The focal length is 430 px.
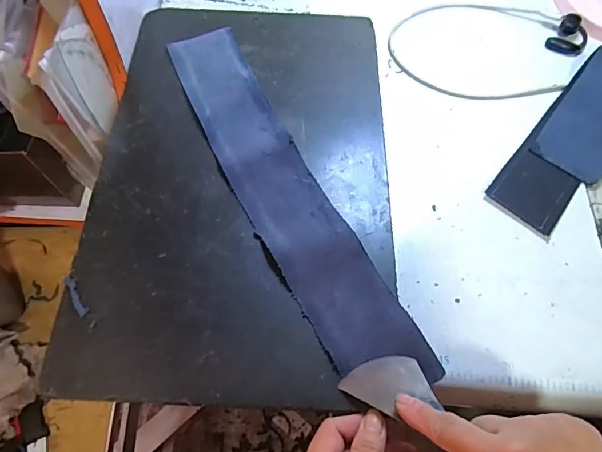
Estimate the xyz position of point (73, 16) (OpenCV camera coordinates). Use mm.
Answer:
(-196, -180, 369)

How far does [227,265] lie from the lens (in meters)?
0.343

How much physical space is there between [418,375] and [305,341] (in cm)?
8.2

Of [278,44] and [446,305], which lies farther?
[278,44]

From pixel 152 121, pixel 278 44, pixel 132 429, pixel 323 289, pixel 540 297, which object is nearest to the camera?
pixel 323 289

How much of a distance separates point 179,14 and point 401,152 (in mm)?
284

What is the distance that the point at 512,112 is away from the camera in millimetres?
447

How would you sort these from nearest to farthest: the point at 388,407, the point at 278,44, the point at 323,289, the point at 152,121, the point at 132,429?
the point at 388,407, the point at 323,289, the point at 152,121, the point at 278,44, the point at 132,429

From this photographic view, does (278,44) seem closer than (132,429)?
Yes

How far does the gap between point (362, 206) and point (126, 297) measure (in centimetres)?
20.5

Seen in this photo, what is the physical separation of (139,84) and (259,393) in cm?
31.8

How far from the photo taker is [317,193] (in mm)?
372

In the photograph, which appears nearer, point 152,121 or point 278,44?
point 152,121

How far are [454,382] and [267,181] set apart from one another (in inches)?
8.73

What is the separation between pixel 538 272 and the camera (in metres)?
0.376

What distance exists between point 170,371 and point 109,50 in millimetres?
316

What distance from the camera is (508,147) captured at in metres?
0.427

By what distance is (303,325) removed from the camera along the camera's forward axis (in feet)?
1.059

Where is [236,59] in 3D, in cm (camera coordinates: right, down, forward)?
(-6.6, -17.0, 43.9)

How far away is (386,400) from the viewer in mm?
288

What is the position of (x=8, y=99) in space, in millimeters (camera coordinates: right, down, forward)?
(-251, -109, 367)

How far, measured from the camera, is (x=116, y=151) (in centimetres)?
39.3

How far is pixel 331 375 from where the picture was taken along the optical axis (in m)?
0.306
